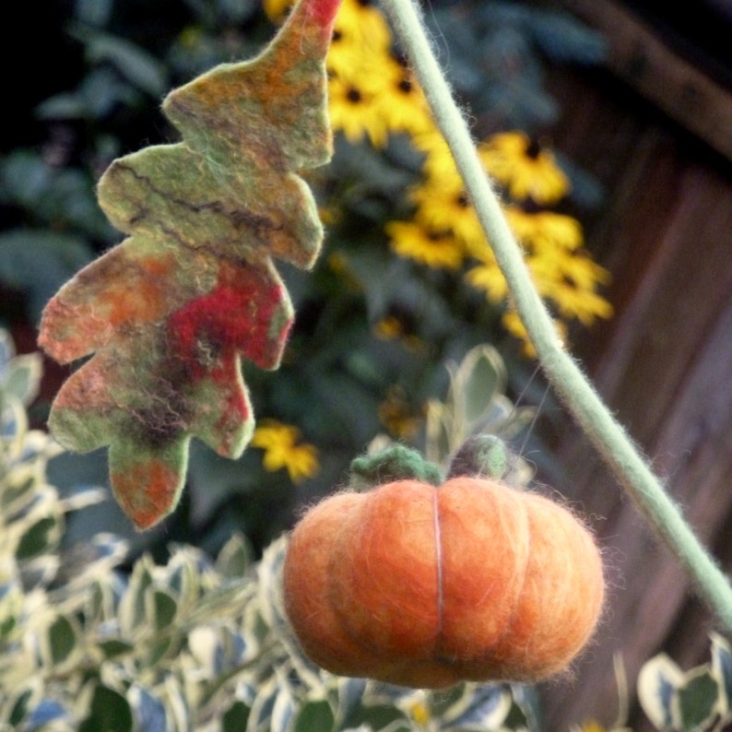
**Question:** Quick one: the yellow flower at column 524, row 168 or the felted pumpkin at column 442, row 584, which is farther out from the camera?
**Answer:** yellow flower

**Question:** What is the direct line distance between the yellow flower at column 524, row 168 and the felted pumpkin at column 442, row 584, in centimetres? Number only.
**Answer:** 70.7

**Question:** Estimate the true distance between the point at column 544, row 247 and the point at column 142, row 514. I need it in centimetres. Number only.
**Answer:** 66.3

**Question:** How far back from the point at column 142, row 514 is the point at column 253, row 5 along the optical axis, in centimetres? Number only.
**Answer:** 69.7

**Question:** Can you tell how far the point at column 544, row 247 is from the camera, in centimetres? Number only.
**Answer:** 102.5

